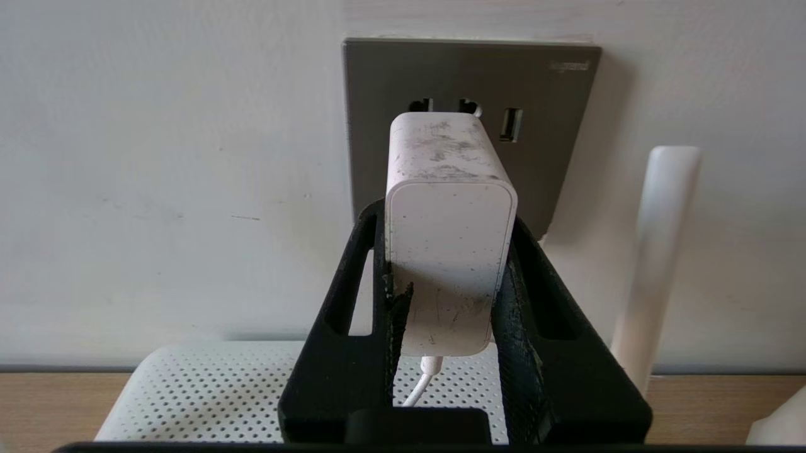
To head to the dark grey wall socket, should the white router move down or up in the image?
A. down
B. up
B
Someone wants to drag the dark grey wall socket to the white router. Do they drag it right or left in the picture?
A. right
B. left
B
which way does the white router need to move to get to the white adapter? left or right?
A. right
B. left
A
